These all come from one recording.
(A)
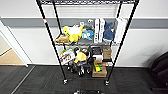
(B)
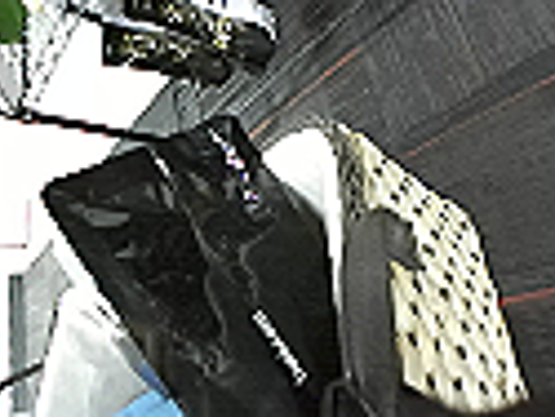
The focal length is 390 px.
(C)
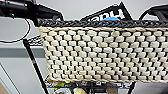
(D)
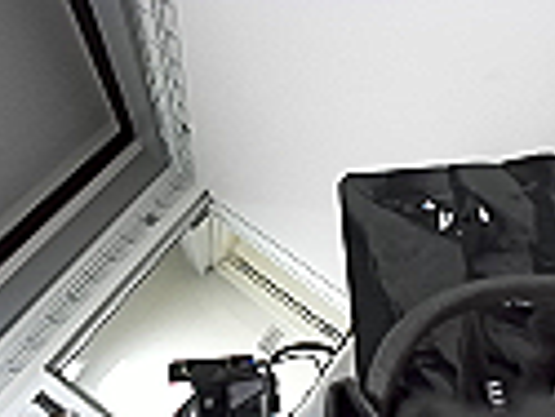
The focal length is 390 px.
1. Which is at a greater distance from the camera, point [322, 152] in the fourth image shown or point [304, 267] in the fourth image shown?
point [304, 267] in the fourth image shown
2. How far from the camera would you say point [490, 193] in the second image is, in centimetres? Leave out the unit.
67.9
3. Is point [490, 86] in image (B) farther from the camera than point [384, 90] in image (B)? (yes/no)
no
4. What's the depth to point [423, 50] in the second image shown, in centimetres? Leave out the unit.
78.9
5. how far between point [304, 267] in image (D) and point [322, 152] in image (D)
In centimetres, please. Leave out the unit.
81.1
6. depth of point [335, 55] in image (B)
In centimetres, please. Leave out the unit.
96.8
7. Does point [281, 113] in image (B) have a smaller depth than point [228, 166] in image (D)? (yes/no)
yes
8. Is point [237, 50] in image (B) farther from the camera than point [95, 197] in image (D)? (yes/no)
no
